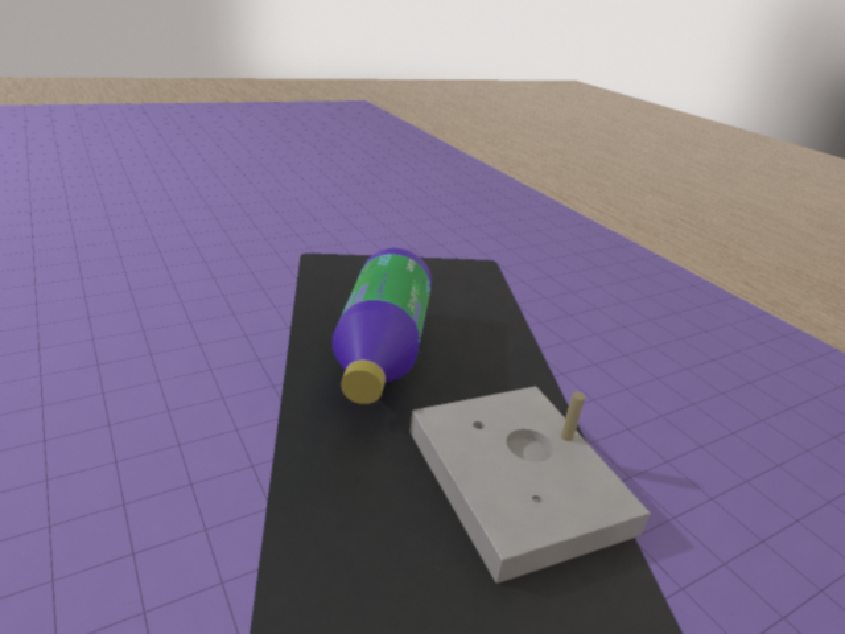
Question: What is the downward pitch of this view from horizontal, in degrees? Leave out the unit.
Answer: 31

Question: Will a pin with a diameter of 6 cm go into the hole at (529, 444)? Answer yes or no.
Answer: no

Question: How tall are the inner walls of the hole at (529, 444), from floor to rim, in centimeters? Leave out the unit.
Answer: 1

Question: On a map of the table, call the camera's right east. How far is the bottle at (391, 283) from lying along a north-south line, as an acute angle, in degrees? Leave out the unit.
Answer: 3

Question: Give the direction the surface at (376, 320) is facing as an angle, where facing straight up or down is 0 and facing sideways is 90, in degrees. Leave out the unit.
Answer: 32

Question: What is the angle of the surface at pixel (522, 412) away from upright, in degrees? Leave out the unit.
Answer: 90

